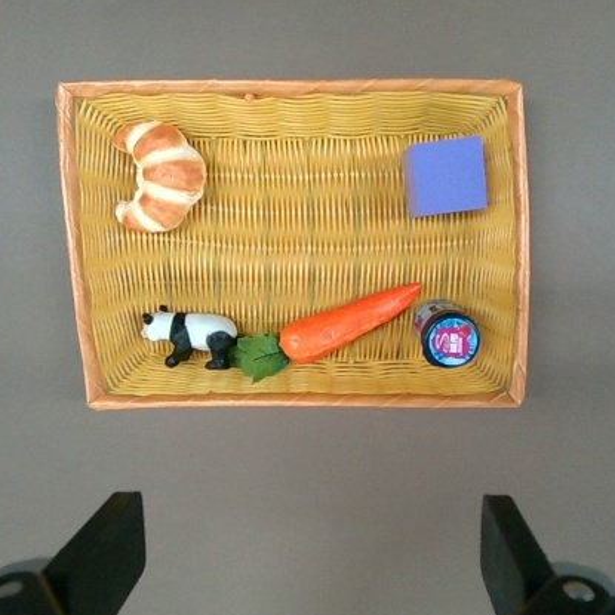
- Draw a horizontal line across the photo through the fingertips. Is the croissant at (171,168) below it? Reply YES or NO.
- NO.
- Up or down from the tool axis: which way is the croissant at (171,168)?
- It's up.
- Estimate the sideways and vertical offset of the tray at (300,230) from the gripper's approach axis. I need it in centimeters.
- It's 3.7 centimeters to the left and 10.6 centimeters up.
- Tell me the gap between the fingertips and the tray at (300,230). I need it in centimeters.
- It measures 41.3 centimeters.
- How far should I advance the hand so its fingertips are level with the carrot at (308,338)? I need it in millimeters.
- The carrot at (308,338): 367 millimeters.
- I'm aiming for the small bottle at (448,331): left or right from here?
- Right!
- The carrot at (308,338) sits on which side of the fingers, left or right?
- Left, I think.
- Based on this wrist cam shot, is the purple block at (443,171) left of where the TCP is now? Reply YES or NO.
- NO
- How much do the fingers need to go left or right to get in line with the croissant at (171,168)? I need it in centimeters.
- Best guess: 14.4 centimeters to the left.
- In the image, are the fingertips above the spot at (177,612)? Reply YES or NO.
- YES.
